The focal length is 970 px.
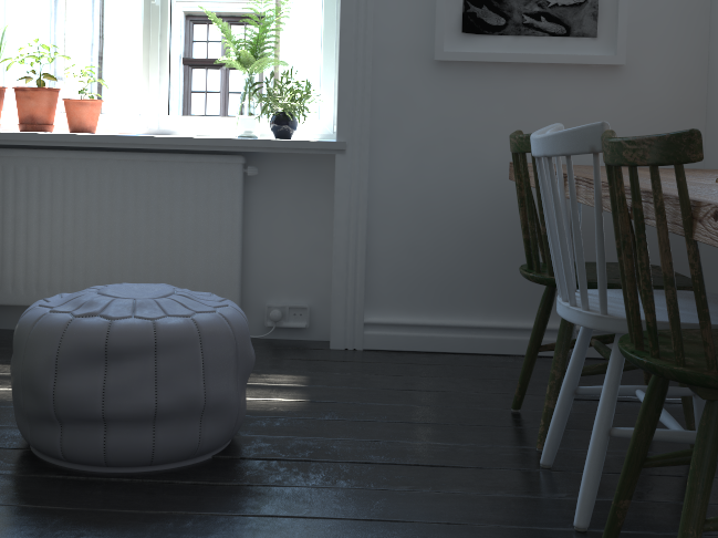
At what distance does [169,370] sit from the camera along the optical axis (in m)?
2.27

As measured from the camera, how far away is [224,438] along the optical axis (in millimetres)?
2425

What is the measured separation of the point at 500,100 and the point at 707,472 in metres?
2.15

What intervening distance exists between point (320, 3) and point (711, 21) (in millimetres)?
1528

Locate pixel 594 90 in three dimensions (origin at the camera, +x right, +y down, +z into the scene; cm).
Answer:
(86, -65, 355)

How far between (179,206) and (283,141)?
0.47 m

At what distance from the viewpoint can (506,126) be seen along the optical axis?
11.7ft

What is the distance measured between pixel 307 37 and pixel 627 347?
102 inches

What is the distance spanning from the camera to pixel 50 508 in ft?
6.85

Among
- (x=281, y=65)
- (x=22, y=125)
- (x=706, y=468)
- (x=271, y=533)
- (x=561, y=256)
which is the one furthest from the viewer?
(x=281, y=65)

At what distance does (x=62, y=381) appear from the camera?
7.38 ft

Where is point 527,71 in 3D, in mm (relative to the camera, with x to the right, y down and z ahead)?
(616, -723, 3537)

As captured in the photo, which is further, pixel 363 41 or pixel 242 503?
pixel 363 41

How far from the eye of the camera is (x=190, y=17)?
13.1 feet

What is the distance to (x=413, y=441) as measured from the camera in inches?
103

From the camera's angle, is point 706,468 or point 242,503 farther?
point 242,503

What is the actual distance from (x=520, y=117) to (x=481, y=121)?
14cm

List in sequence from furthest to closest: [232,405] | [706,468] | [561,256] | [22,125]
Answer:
[22,125] → [232,405] → [561,256] → [706,468]

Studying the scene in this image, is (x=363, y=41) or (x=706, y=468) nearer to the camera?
(x=706, y=468)

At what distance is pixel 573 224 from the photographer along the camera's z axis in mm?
2074

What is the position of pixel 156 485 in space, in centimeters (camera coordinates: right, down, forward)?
(-46, 49, 225)

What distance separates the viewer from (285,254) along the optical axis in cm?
375

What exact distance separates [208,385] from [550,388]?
0.89 m
